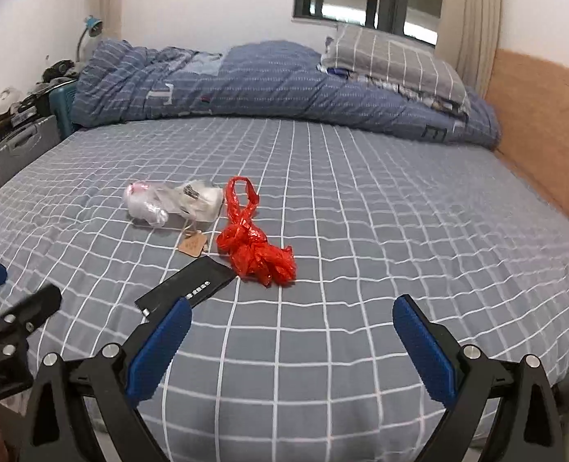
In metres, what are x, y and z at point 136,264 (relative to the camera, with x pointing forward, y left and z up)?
(0.296, 0.199, -0.045)

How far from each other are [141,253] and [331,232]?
27.5 centimetres

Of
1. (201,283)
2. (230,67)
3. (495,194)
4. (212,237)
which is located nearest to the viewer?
(201,283)

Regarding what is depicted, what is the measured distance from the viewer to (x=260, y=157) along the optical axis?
1.927 ft

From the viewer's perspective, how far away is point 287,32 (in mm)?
944

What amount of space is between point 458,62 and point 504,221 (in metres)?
1.06

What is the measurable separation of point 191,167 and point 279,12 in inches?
39.25

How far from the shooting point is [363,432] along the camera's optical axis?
0.534 ft

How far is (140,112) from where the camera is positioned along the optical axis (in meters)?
0.83

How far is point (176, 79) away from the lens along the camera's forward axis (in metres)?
0.77

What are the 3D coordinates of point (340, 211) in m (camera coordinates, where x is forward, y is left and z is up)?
(0.412, -0.092, 0.032)

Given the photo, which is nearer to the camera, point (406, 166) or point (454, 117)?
point (406, 166)

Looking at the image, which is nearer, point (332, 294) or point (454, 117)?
point (332, 294)

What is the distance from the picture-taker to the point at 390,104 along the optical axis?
2.592 ft

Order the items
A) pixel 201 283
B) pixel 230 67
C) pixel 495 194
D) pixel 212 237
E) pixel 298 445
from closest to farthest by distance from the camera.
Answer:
pixel 298 445, pixel 201 283, pixel 212 237, pixel 495 194, pixel 230 67

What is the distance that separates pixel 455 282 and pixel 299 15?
4.287ft

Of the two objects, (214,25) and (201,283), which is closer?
(201,283)

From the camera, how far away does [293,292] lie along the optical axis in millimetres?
282

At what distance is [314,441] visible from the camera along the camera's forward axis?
0.16m

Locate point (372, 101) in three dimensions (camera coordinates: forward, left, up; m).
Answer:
(0.788, -0.313, 0.471)

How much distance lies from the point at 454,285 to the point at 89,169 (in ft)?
2.73

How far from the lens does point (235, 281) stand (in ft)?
0.95

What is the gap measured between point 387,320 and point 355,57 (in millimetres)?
954
